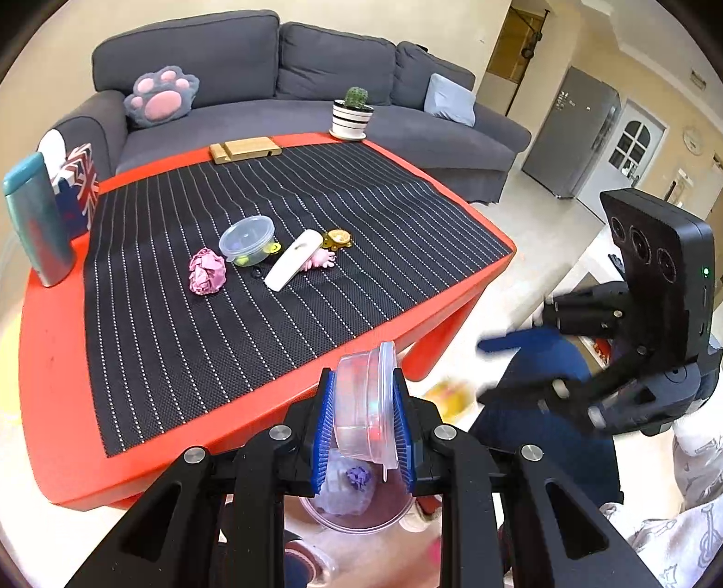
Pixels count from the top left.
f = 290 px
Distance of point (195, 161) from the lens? 16.5 inches
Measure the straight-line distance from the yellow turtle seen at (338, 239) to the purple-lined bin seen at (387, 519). 17.3 inches
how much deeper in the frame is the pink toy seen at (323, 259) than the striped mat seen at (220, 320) 2.4 inches
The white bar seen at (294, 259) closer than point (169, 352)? Nope
